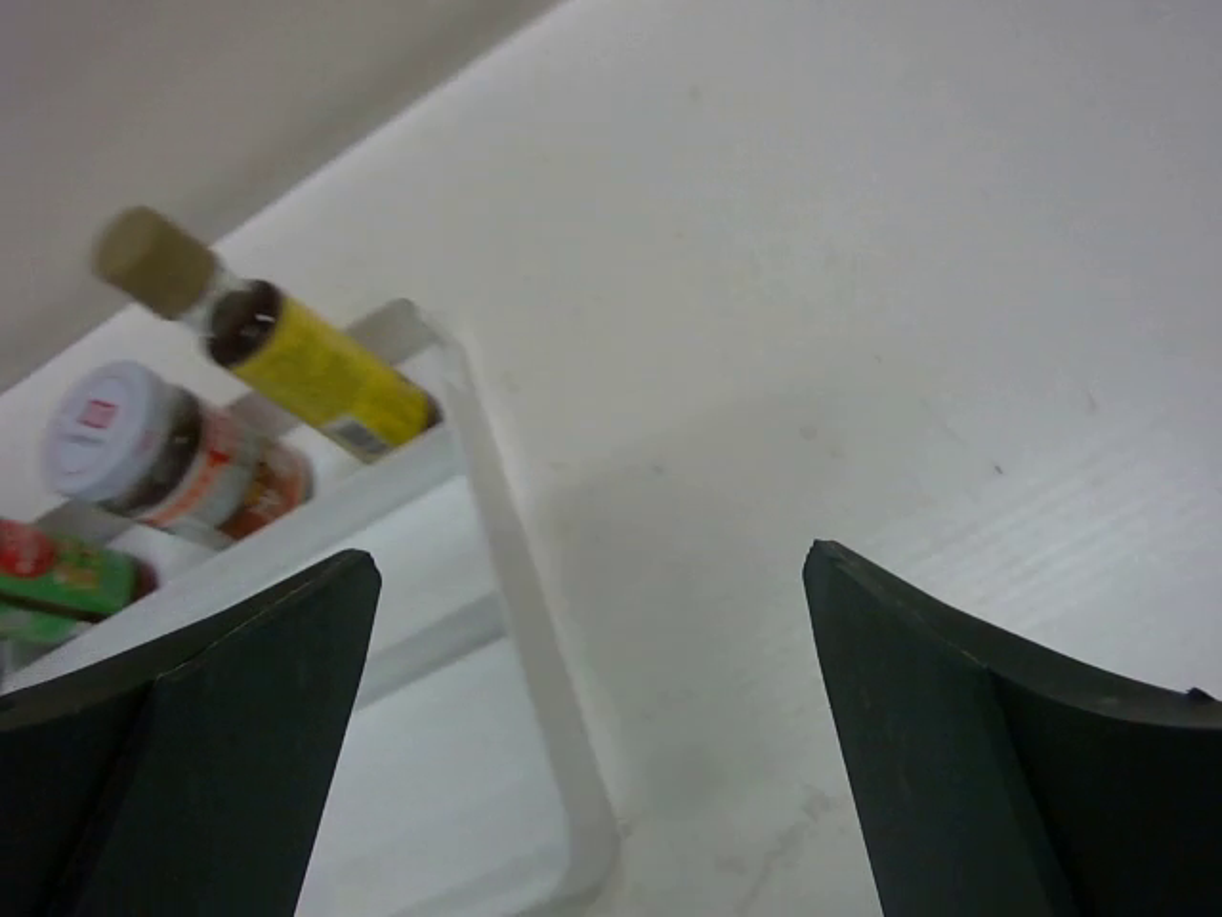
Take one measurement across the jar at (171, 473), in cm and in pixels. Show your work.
Physical size ≈ 5.6 cm
Endpoints: (145, 522), (208, 406)
Apparent size = √((208 - 145)² + (522 - 406)²) = 132 px
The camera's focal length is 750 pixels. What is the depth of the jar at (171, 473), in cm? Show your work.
Depth = focal length · physical size / apparent size = 750 · 5.6 / 132 = 31.8 cm
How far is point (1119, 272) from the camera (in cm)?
26.1
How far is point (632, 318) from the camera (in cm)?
33.9
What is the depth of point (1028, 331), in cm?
26.6
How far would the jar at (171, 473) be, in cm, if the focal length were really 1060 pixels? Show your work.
Depth = focal length · physical size / apparent size = 1060 · 5.6 / 132 = 45.0 cm
